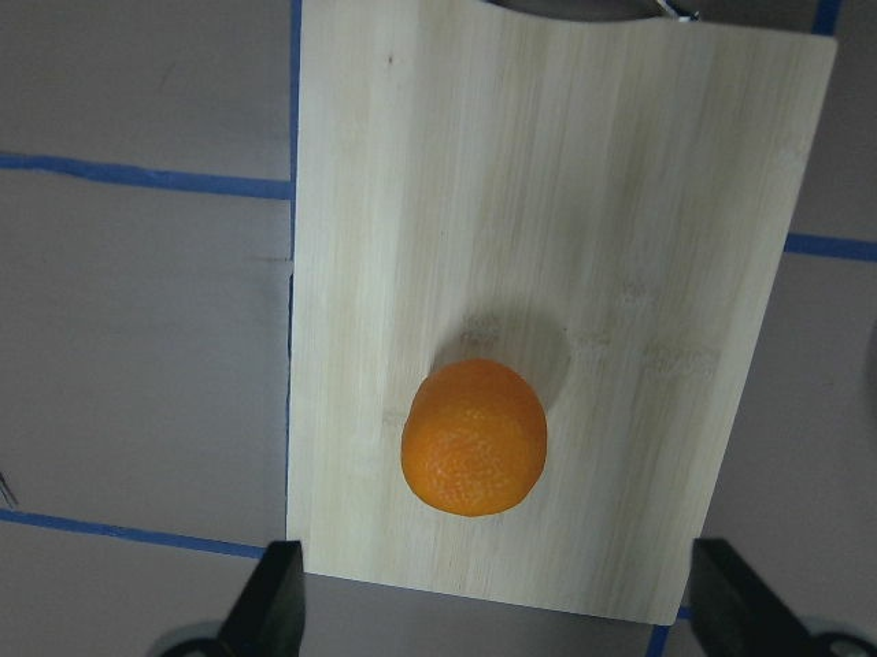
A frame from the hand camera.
The true width of the orange located at [474, 434] is 6 cm.
